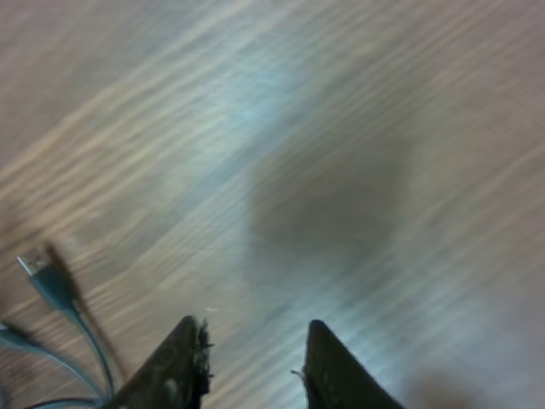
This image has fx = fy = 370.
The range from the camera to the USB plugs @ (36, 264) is 8.9 in.
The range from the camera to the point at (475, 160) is 8.1 in.
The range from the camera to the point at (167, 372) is 2.6 in.
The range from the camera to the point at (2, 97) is 8.2 in.
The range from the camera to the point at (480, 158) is 8.1 in.
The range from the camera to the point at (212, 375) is 9.3 in.
